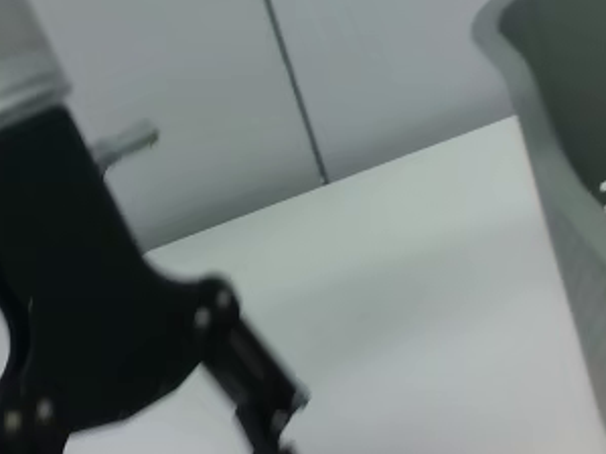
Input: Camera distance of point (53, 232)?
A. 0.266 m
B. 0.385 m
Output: B. 0.385 m
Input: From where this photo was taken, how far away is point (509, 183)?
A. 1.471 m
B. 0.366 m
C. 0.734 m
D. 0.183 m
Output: C. 0.734 m
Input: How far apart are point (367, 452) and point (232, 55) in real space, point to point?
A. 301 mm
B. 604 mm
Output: A. 301 mm
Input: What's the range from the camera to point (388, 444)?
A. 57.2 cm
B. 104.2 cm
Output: A. 57.2 cm
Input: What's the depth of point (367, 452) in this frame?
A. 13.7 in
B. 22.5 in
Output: B. 22.5 in
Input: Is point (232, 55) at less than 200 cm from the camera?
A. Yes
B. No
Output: A. Yes
